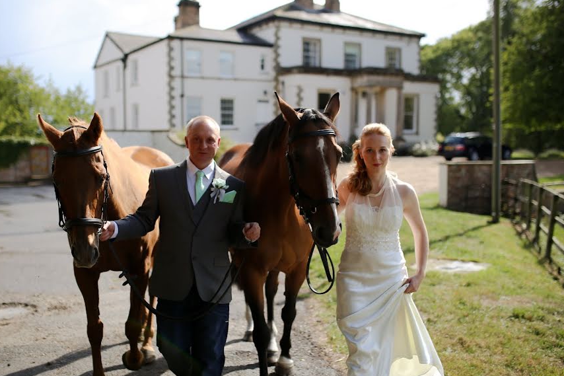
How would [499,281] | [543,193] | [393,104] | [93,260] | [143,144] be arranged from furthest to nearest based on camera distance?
[393,104] → [143,144] → [543,193] → [499,281] → [93,260]

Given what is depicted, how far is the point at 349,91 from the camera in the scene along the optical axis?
32.7 metres

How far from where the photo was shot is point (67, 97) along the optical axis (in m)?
34.1

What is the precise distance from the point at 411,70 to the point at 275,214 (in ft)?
116

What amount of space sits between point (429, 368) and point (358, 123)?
3053cm

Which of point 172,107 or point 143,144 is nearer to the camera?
point 143,144

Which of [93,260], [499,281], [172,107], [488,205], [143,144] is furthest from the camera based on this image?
[172,107]

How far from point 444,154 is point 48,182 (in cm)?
2104

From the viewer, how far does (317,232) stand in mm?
3037

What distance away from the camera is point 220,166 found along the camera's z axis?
603cm

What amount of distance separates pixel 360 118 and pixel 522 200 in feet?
71.7

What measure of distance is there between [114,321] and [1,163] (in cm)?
1837

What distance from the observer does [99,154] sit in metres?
3.09

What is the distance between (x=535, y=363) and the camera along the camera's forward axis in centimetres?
417

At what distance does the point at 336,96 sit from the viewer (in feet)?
11.7

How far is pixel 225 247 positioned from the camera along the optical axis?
11.1 ft

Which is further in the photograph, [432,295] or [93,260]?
[432,295]

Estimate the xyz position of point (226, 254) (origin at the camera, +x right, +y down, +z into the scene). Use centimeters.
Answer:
(-39, 48, 340)

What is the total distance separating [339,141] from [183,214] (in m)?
1.20

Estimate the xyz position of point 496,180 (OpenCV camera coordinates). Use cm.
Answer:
(530, -18, 1177)

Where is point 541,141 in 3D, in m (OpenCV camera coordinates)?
(18.70, -3.34, 34.47)

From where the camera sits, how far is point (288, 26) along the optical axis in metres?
31.3

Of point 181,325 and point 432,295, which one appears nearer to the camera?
point 181,325
